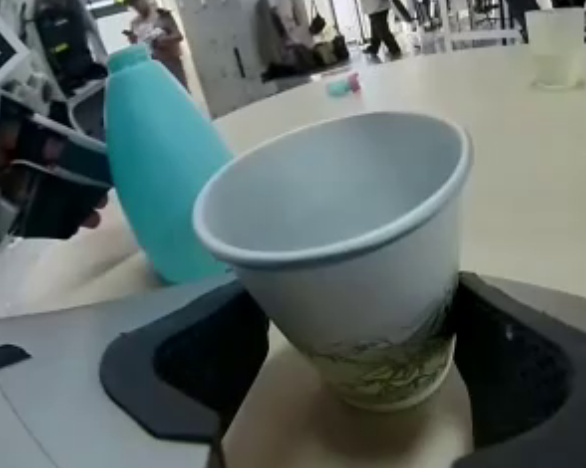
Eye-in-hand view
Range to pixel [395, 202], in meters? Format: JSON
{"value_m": 0.098}

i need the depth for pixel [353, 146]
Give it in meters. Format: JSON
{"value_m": 0.097}

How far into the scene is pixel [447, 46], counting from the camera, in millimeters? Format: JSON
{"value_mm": 1597}

